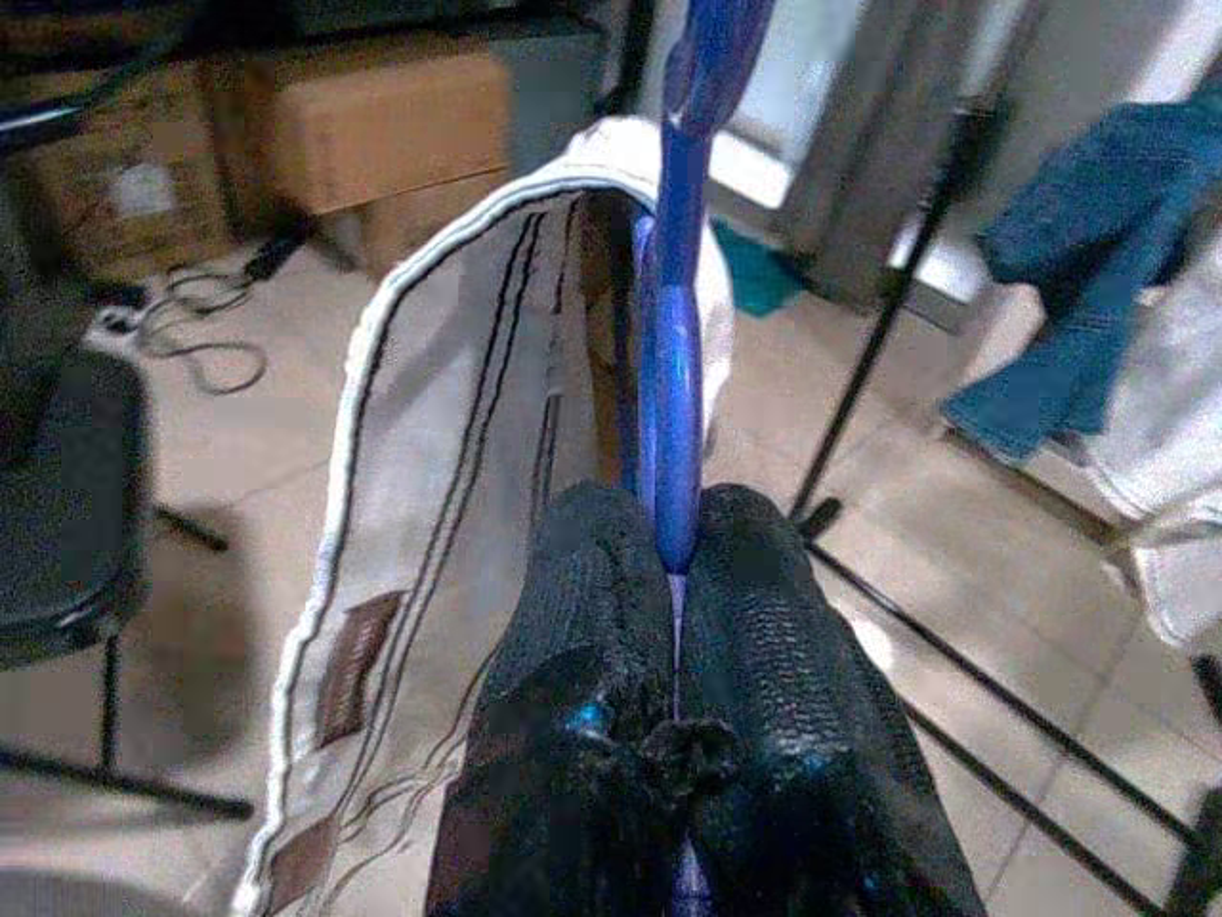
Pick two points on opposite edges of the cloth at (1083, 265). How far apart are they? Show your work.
Physical size: about 13.8 cm
Opposite edges: (993, 222), (1138, 291)
Size in pixels = sqrt((1138 - 993)^2 + (291 - 222)^2) = 161 px
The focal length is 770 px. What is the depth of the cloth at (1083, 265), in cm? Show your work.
Distance = focal length * physical size / size in pixels = 770 * 13.8 / 161 = 66.0 cm
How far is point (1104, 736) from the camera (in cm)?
102.7
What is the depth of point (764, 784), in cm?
5.8
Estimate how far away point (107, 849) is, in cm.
85.2
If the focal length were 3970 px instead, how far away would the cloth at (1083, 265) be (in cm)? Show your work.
Distance = focal length * physical size / size in pixels = 3970 * 13.8 / 161 = 340.3 cm
